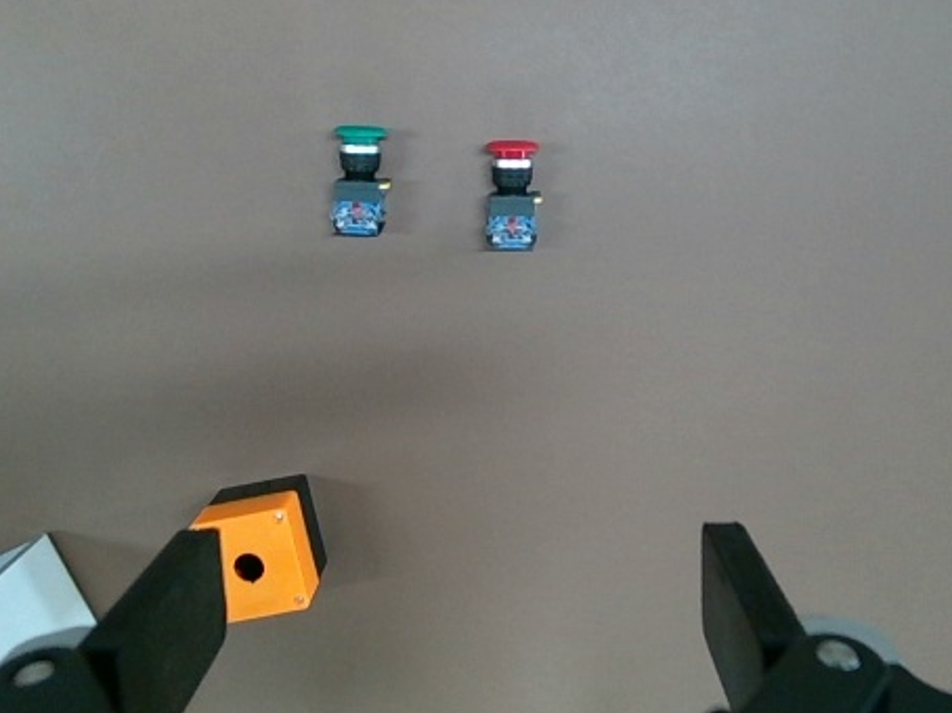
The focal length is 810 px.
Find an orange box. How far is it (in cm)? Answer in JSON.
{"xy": [267, 525], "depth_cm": 57.9}
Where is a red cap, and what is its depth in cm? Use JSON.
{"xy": [504, 147], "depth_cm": 58.5}
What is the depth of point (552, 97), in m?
0.602
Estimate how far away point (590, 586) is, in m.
0.653
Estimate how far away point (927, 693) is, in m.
0.104
